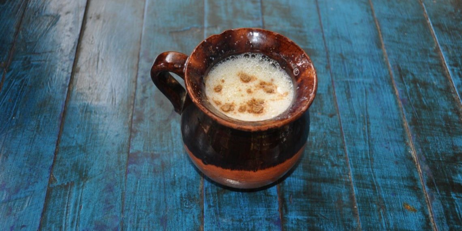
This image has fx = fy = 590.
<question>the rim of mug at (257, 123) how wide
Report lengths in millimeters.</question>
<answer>82 mm</answer>
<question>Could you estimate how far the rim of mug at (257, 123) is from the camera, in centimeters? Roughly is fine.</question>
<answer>38 cm</answer>
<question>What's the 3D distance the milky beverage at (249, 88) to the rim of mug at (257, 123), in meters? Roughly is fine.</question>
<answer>0.05 m</answer>
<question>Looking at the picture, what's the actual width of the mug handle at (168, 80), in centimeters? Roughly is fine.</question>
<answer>2 cm</answer>
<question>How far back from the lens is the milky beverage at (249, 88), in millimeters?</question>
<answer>421 mm</answer>
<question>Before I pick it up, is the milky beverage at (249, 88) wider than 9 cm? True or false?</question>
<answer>False</answer>
